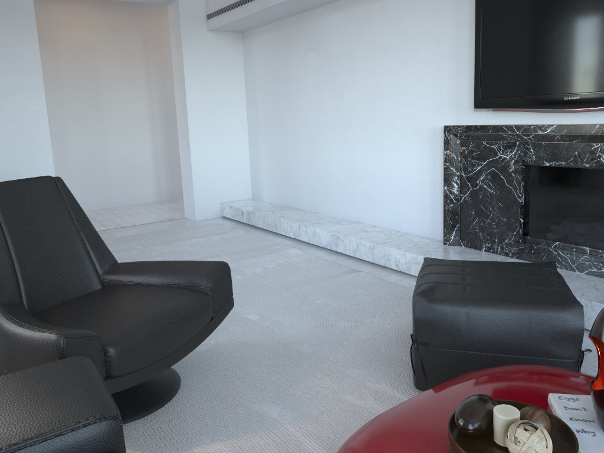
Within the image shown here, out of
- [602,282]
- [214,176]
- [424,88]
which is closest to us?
[602,282]

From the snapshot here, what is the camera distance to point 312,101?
4532 mm

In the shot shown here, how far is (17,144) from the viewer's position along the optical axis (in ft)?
14.4

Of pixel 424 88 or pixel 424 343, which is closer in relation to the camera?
pixel 424 343

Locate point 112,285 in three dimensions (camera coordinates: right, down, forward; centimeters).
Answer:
(-79, 34, 218)

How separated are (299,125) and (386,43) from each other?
4.21 feet

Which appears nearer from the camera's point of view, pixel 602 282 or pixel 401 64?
pixel 602 282

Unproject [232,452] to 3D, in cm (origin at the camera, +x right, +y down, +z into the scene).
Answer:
(-21, 75, 159)

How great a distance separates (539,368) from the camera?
148 cm

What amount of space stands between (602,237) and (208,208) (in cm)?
374

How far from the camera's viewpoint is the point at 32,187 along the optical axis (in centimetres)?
209

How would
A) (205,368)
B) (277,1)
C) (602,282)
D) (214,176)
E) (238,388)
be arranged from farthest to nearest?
(214,176), (277,1), (602,282), (205,368), (238,388)

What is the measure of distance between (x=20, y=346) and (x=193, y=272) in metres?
0.71

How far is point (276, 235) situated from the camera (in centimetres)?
454

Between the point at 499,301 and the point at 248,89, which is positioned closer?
the point at 499,301

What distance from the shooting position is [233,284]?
3.25 meters

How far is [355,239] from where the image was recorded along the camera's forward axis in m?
3.66

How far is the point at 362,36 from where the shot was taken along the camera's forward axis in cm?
390

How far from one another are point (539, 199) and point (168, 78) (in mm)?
5060

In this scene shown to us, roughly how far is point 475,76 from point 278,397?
209cm

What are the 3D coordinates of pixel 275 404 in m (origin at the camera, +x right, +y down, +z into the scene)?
(-0.10, 0.71, 1.86)

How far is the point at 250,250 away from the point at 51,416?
9.58ft

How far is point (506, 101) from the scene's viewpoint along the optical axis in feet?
9.30
